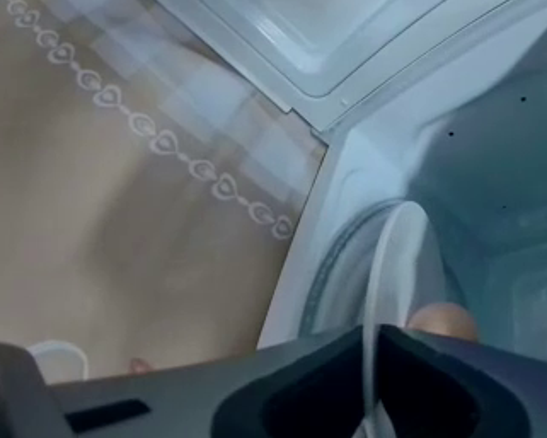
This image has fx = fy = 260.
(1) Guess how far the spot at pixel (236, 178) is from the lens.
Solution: Somewhere near 18 cm.
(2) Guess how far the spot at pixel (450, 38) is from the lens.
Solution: Somewhere near 10 cm.
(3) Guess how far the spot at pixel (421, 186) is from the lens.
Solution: Somewhere near 20 cm.
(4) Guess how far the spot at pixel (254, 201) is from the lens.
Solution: Somewhere near 19 cm.
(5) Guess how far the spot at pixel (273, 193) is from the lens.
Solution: Somewhere near 19 cm.
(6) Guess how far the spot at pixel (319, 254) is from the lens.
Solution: Somewhere near 15 cm.
